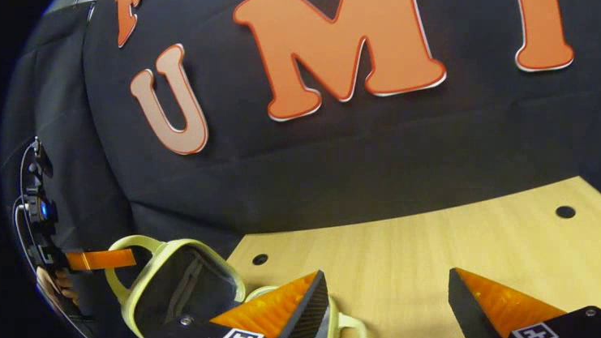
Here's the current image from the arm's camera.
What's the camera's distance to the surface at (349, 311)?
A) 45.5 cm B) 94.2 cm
A

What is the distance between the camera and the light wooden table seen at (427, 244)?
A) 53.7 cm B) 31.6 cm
A

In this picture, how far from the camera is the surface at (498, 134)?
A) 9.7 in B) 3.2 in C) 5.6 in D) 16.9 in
D

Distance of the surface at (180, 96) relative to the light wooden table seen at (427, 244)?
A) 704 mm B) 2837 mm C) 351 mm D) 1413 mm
A

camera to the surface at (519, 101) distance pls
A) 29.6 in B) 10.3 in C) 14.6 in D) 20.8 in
C

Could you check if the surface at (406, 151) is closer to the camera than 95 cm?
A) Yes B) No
A

